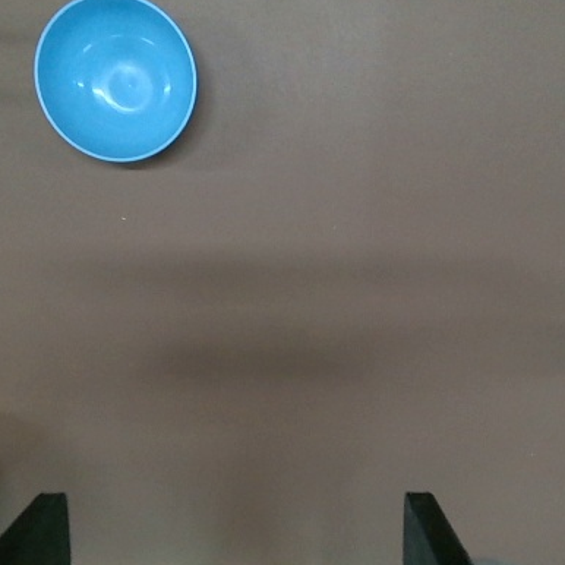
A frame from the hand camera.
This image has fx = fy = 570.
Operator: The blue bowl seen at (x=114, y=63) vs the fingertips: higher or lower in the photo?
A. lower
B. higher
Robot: B.
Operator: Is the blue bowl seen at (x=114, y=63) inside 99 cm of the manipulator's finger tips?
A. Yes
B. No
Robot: A.
